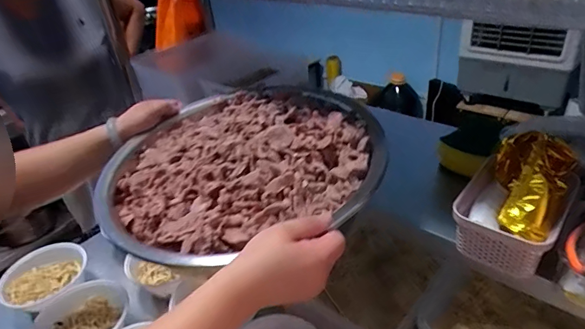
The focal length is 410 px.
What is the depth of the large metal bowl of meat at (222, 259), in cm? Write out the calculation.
Edge pixels: (96, 222), (381, 125)
Actual size ≈ 41.2 cm
Apparent size = √((381 − 96)² + (222 − 125)²) = 301 px
Distance from the camera = focal length × actual size / apparent size = 410 × 41.2 / 301 = 56.1 cm
